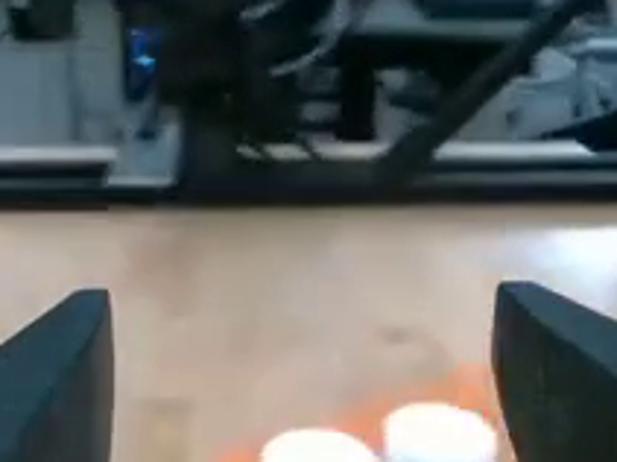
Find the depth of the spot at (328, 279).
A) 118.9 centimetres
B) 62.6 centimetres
B) 62.6 centimetres

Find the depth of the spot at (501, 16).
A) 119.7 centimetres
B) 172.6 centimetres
A) 119.7 centimetres

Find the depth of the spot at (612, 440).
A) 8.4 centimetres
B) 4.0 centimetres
A) 8.4 centimetres

